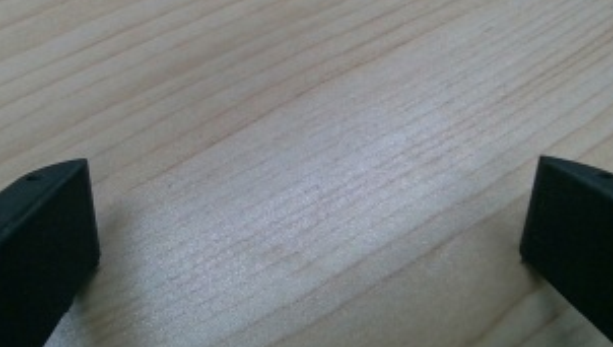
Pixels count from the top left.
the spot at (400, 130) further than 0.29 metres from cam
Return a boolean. False
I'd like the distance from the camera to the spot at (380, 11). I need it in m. 0.164 metres.
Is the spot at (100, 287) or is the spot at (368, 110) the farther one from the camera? The spot at (368, 110).
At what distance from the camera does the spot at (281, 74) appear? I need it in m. 0.149 metres.
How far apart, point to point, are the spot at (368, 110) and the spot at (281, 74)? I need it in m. 0.032 metres.
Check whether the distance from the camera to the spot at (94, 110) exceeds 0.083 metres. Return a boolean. True
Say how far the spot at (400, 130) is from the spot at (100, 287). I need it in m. 0.100 metres.
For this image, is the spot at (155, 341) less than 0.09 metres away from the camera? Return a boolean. False
